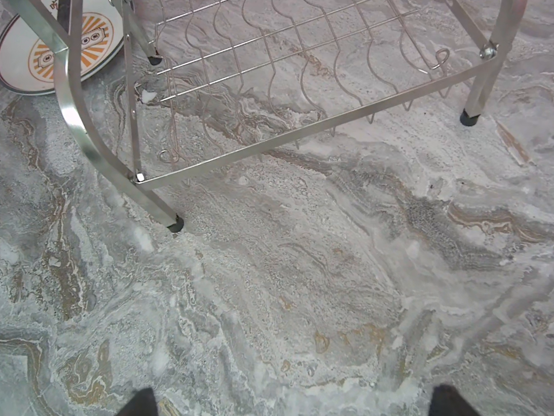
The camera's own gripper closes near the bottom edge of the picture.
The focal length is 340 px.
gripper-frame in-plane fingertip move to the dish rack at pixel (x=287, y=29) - 0.007 m to the left, then 0.088 m up
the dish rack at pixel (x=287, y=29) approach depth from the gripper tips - 0.421 m
